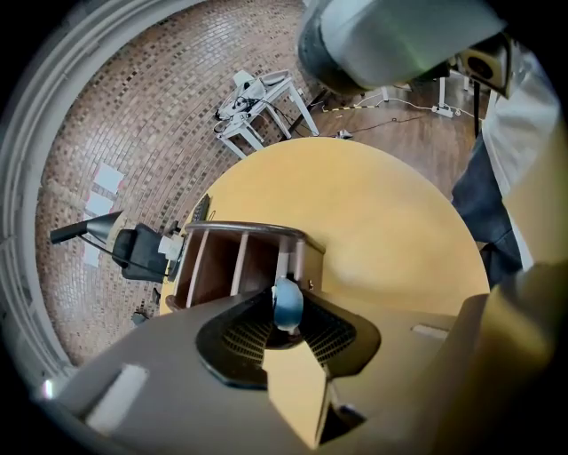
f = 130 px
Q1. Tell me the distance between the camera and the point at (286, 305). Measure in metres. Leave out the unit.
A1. 0.076

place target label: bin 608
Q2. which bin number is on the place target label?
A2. The label says bin 608.

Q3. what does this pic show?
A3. It's a fisheye gripper-camera view of a brown organizer with compartments on a round yellow table in a room with a brick wall.

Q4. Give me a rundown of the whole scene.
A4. A wide fisheye view looks past a gripper toward a round yellow table with a brown divided organizer on it. Behind it are a brick wall, a wood floor and a small white stand with cables, and part of a robot arm hangs in at the top. Someone in a light top and dark pants is partly visible on the right.

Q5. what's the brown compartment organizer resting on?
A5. It's resting on the round yellow table.

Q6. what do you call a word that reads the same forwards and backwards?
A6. It's called a palindrome.

